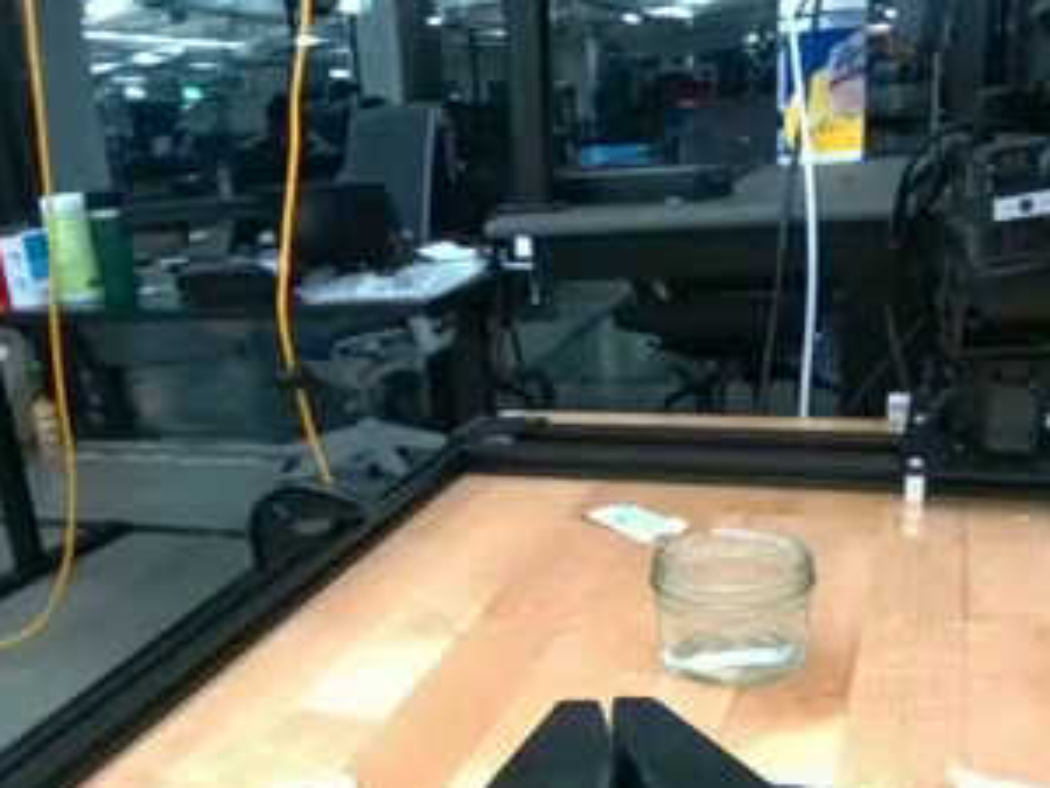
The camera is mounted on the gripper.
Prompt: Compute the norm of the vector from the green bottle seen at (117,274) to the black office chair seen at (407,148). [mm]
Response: About 954 mm.

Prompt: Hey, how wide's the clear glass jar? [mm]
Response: About 63 mm.

